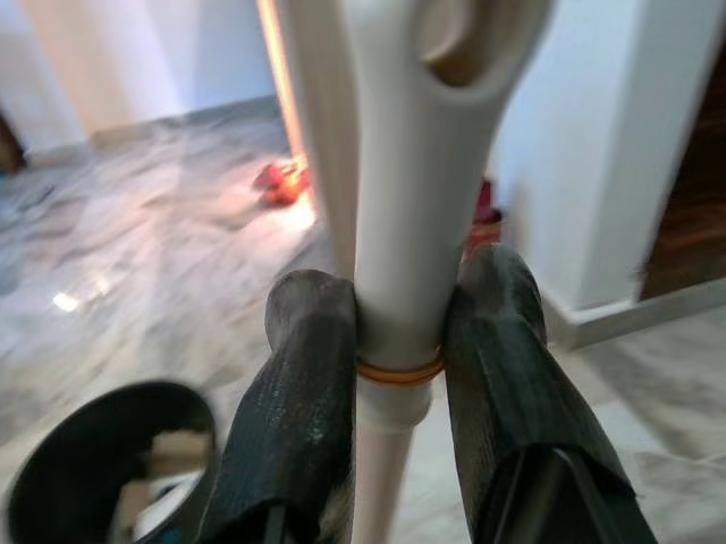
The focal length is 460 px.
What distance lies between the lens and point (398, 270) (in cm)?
8.1

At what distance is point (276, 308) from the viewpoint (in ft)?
0.37

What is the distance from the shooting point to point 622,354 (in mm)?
1013

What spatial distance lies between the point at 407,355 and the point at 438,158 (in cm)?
4.3

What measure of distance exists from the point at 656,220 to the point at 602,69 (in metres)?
0.31

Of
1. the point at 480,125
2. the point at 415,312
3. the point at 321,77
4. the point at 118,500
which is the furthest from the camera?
the point at 321,77

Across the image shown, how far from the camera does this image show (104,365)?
119.1cm

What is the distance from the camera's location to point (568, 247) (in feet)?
3.13

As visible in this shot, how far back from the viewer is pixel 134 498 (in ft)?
2.44

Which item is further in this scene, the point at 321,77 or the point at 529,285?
the point at 321,77

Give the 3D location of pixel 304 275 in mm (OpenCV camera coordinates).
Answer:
(-16, 2, 116)

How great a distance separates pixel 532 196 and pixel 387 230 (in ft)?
3.41

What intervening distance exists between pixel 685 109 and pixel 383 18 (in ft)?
3.03

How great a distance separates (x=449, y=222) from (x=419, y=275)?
11mm

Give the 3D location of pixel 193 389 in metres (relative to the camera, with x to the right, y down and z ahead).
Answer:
(-0.286, 0.195, 0.752)

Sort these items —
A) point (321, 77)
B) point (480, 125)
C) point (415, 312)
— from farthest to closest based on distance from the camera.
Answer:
point (321, 77) > point (415, 312) > point (480, 125)

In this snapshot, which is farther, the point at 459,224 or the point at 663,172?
the point at 663,172

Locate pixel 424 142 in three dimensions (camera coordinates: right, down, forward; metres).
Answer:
(0.008, -0.018, 0.065)

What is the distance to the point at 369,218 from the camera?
0.263 ft

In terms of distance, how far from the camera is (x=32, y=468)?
2.194ft

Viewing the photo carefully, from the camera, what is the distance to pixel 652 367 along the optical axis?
975 millimetres

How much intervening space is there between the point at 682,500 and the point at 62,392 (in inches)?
52.57

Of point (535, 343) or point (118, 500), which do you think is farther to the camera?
point (118, 500)
